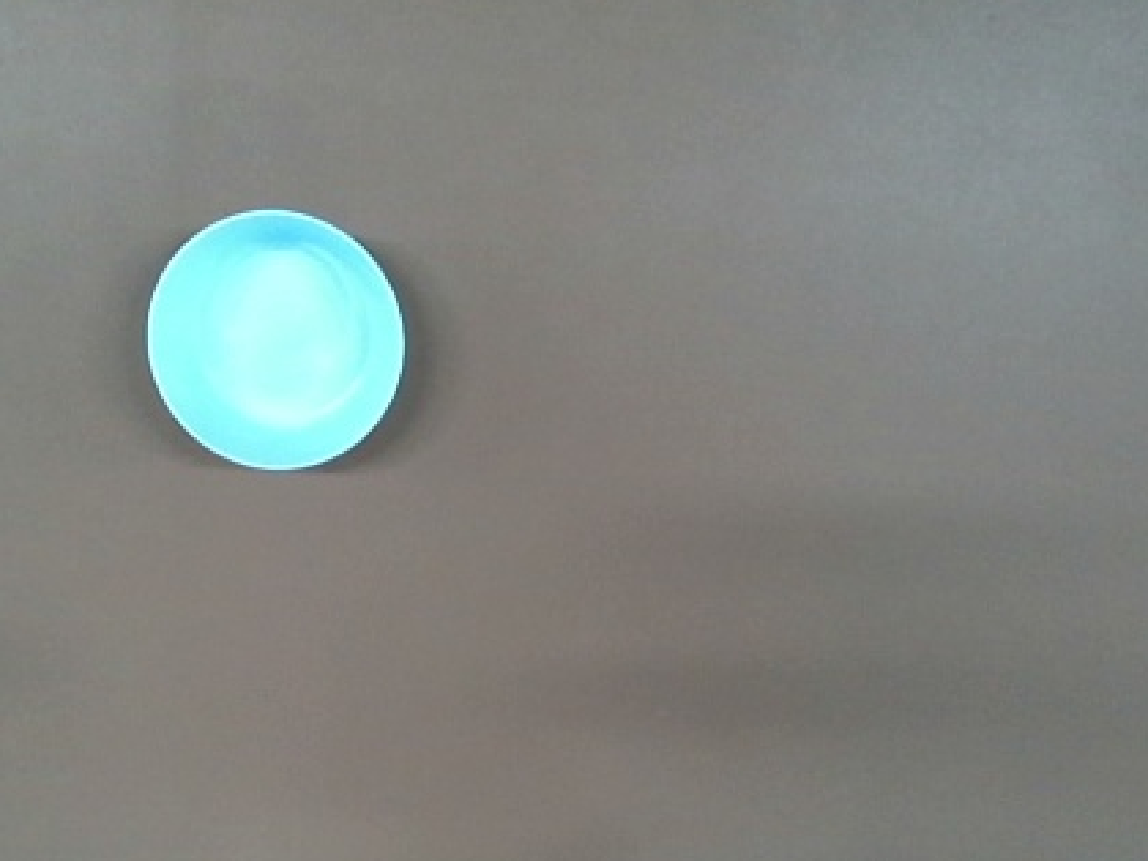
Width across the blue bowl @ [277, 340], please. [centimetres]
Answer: 12.1 cm
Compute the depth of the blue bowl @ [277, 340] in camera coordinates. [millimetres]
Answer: 534 mm
